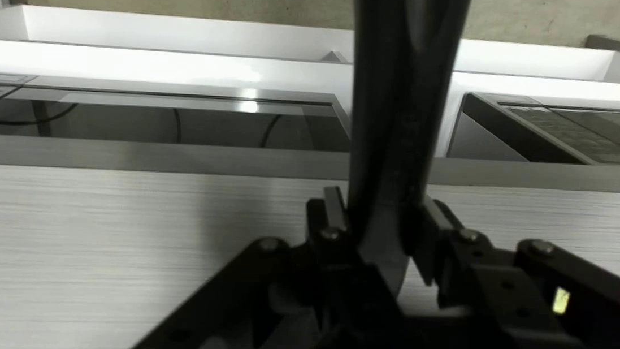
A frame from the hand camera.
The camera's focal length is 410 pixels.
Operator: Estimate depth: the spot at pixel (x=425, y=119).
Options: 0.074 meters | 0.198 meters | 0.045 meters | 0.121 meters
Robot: 0.121 meters
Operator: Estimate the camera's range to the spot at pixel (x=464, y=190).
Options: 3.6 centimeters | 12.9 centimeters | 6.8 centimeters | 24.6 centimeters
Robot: 24.6 centimeters
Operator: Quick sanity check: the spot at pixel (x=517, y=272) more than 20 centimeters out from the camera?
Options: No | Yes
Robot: No
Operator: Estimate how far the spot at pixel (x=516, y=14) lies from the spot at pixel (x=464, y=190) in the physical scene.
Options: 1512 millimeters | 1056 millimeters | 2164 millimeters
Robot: 1056 millimeters
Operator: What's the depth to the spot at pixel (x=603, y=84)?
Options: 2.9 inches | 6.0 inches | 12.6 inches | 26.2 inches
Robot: 26.2 inches
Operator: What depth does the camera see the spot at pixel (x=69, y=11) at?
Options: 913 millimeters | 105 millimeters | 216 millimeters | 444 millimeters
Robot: 913 millimeters
